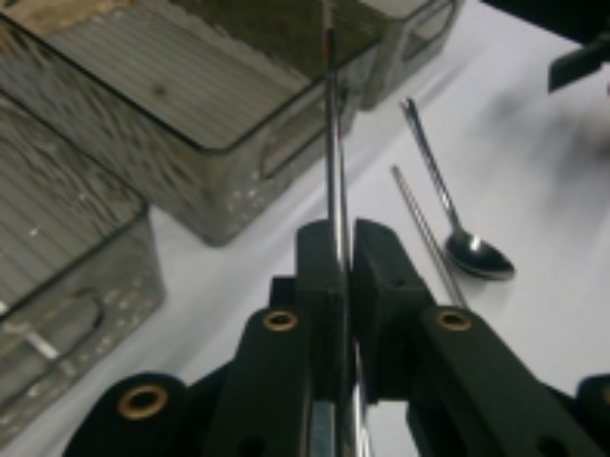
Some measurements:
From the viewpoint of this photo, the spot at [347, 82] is 24.9 centimetres away.
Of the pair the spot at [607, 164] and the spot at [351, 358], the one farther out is the spot at [607, 164].
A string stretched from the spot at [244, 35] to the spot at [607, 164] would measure 32.0 centimetres.
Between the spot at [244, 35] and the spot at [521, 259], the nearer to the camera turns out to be the spot at [521, 259].
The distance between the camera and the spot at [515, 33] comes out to 45.3 centimetres.
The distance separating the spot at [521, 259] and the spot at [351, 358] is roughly 22.7 centimetres.
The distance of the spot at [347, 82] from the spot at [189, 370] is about 18.3 centimetres.
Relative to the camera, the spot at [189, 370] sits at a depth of 19.8 centimetres.
